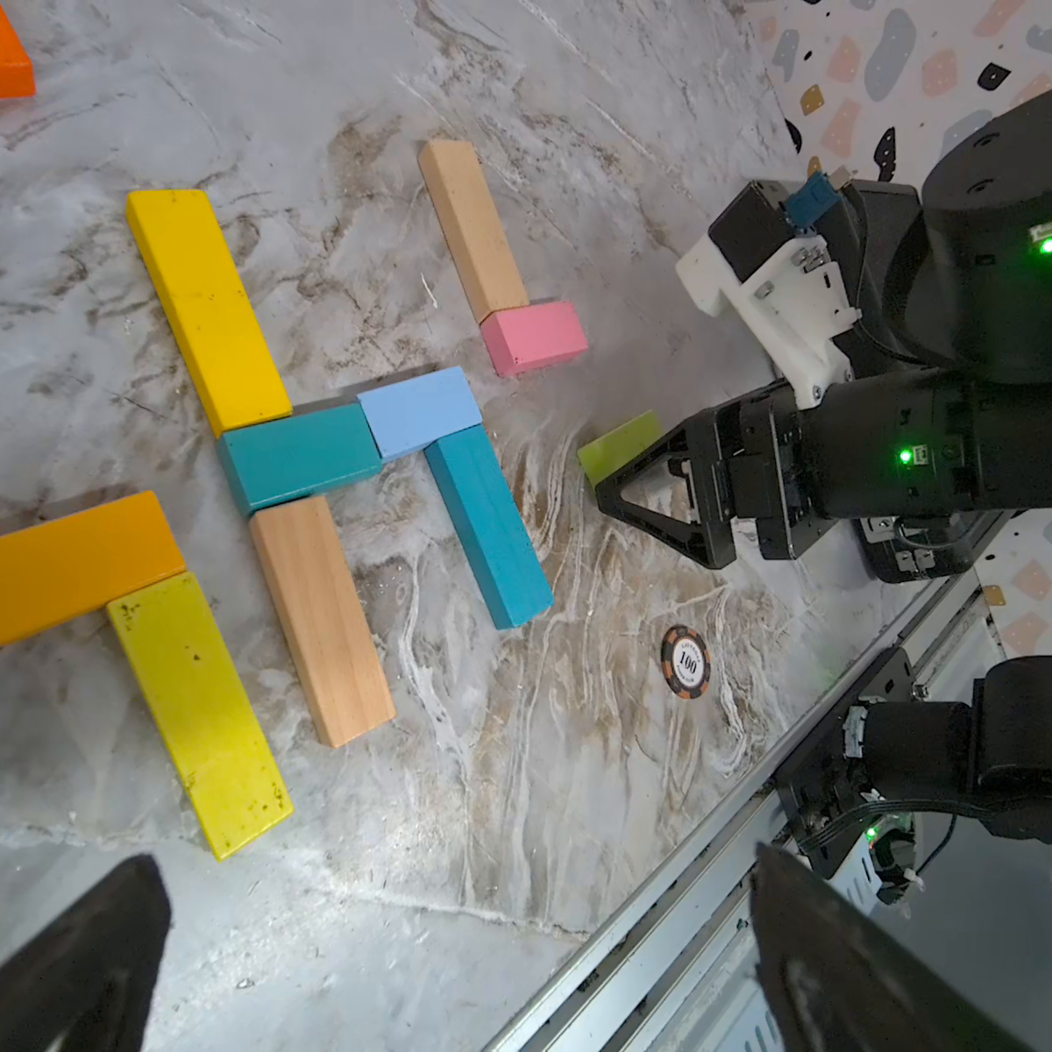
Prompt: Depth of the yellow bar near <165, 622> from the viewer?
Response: 0.201 m

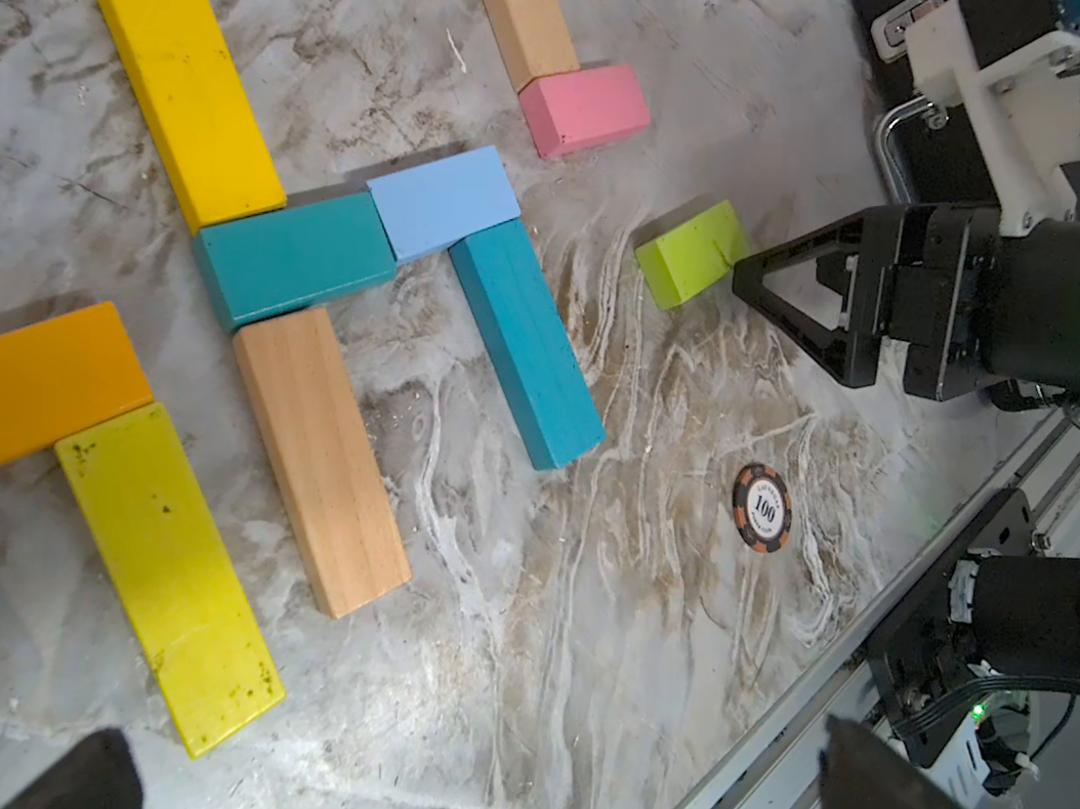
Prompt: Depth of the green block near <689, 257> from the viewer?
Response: 0.321 m

